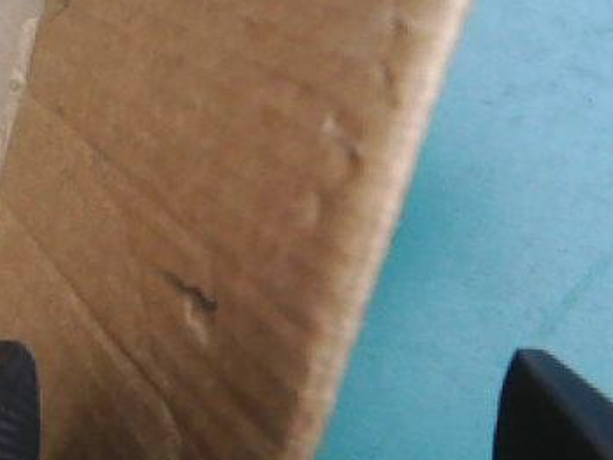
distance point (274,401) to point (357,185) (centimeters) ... 2.5
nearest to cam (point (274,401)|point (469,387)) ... point (274,401)
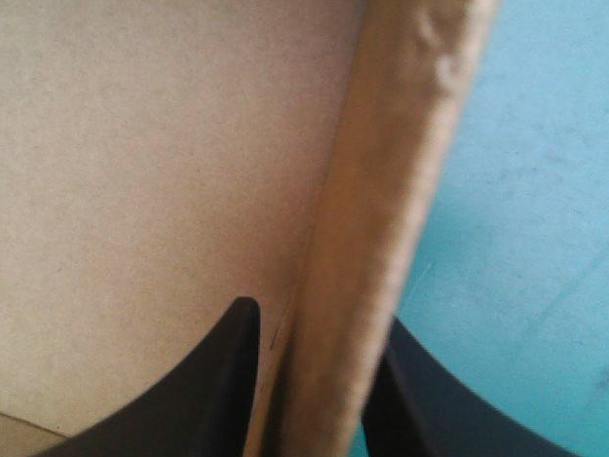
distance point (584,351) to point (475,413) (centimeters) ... 11.0
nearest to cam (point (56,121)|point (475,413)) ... point (475,413)
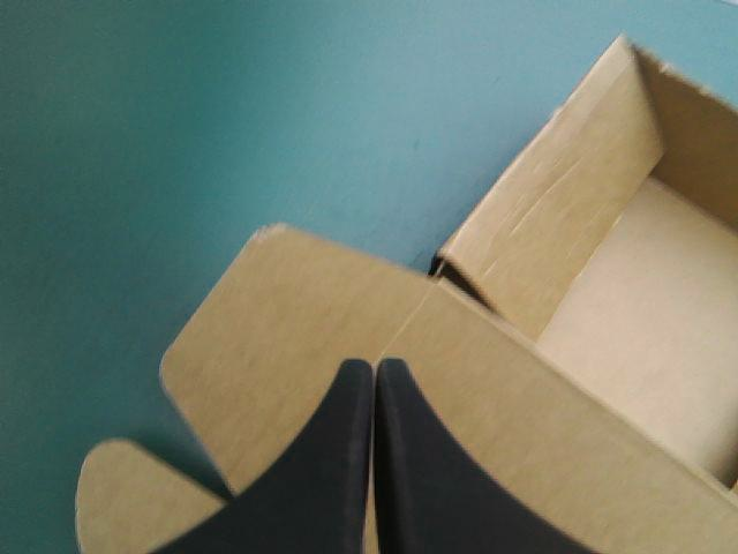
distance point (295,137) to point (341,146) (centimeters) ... 3.5
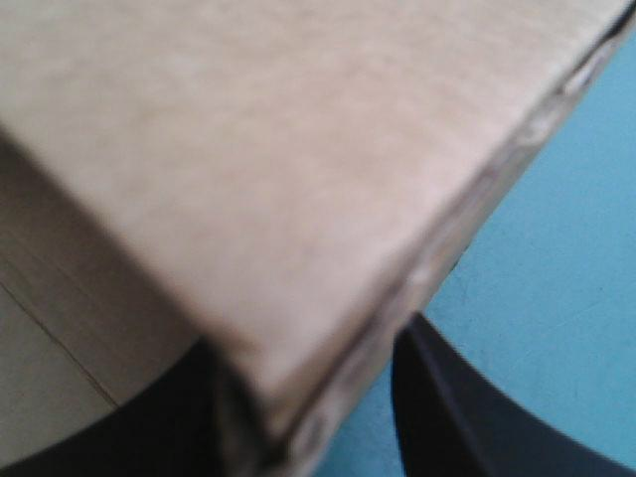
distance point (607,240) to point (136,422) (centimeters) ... 26.2
